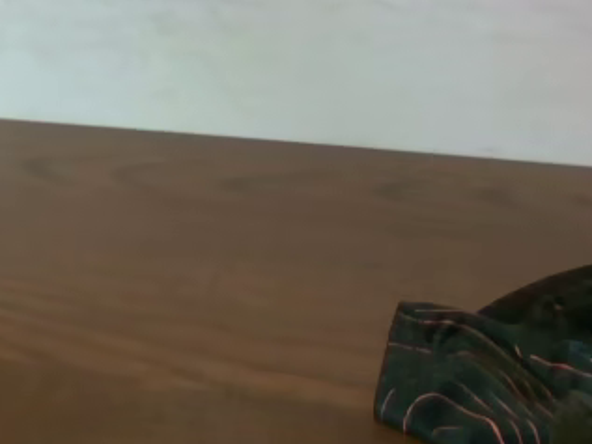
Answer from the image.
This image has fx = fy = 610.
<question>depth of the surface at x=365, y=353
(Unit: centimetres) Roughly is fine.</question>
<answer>Around 36 cm.</answer>
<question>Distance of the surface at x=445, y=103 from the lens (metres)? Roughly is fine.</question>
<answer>Around 0.58 m.</answer>
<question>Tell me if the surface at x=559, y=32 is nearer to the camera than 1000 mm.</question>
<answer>Yes.</answer>
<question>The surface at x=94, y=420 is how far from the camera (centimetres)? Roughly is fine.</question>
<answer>Around 30 cm.</answer>
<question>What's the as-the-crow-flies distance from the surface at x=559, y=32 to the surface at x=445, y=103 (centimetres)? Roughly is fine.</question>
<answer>Around 11 cm.</answer>
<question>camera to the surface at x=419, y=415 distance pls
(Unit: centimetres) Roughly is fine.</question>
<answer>Around 31 cm.</answer>
